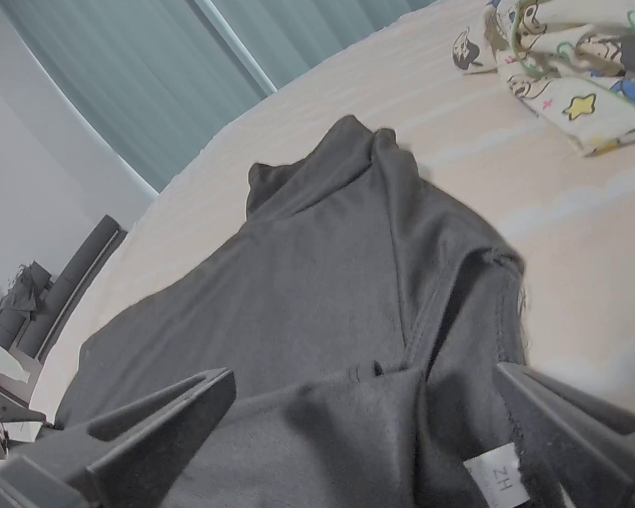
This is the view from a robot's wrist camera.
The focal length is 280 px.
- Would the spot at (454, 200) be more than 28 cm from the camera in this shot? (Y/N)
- N
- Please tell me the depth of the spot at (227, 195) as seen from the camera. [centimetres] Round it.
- 45 cm
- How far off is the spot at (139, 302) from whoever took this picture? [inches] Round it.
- 14 in
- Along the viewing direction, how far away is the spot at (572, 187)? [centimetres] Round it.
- 10 cm
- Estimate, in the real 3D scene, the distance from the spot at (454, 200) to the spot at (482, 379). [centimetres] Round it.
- 9 cm
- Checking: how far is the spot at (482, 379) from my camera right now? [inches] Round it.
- 4 in
